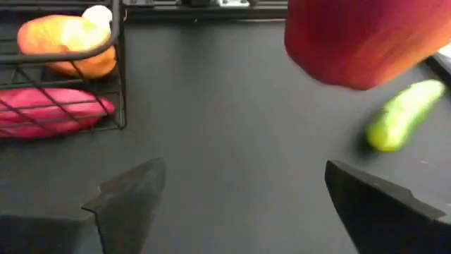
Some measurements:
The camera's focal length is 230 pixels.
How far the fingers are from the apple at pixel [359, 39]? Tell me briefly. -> roughly 7.0 centimetres
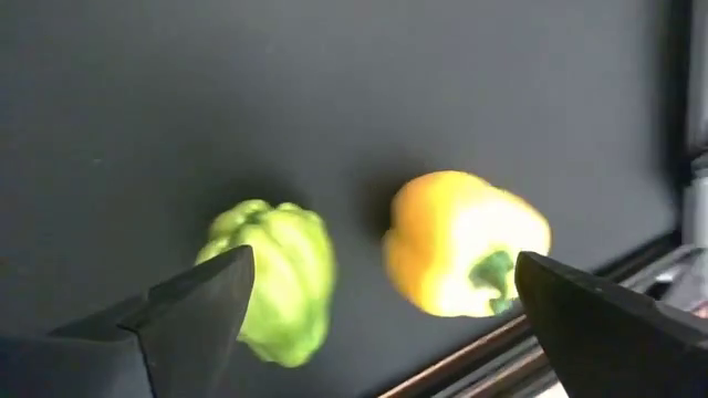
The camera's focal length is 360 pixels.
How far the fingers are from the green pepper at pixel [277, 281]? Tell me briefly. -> roughly 7.0 centimetres
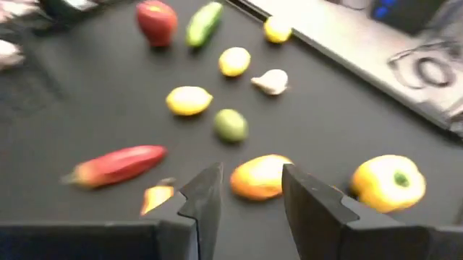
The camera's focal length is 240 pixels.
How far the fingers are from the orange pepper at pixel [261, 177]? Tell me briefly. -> roughly 21.9 centimetres
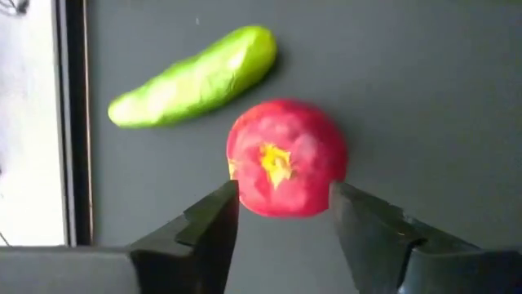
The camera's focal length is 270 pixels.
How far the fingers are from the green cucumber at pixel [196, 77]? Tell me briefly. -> roughly 12.8 centimetres
